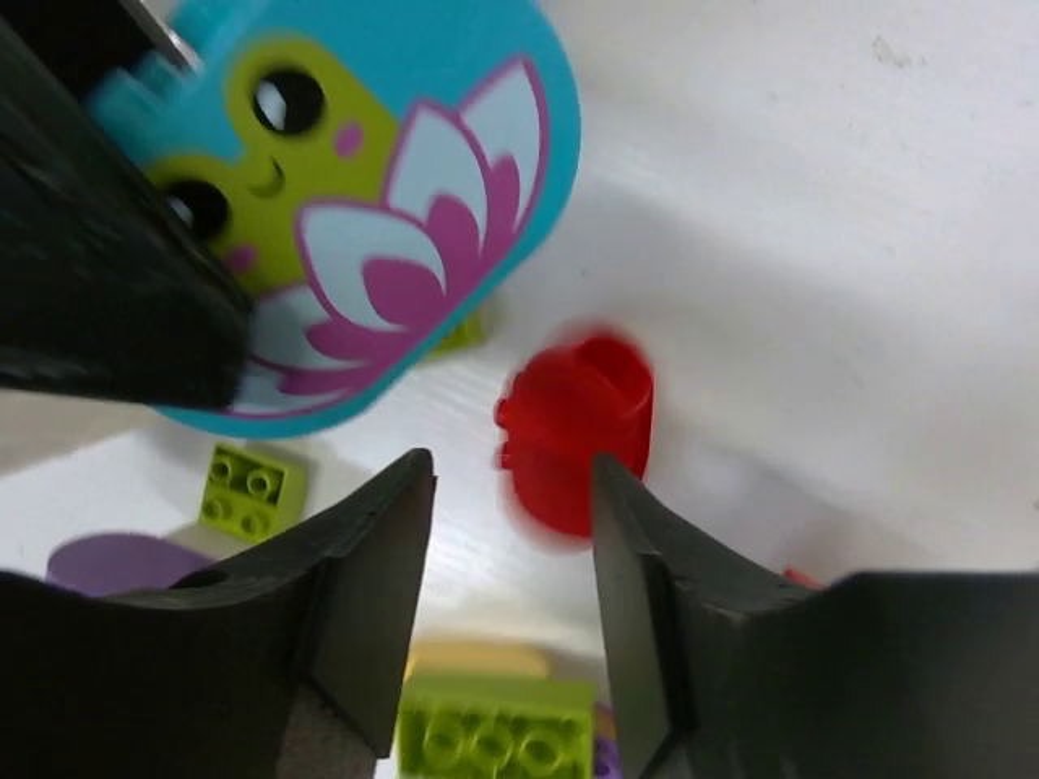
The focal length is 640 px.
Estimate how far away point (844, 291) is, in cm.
20.8
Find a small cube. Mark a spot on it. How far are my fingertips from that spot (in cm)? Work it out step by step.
Where the fingertips would meet: at (508, 466), depth: about 14.9 cm
Small cube: at (254, 495), depth: about 23.1 cm
Ahead = object depth - fingertip depth = 23.1 - 14.9 = 8.2 cm
Right of the fingertips: about -9.6 cm
Down from the fingertips: about 2.1 cm
Total distance = sqrt(ahead^2 + right^2 + down^2) = sqrt(8.2^2 + (-9.6)^2 + 2.1^2) = 12.8 cm
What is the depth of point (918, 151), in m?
0.200
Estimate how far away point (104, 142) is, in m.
0.059
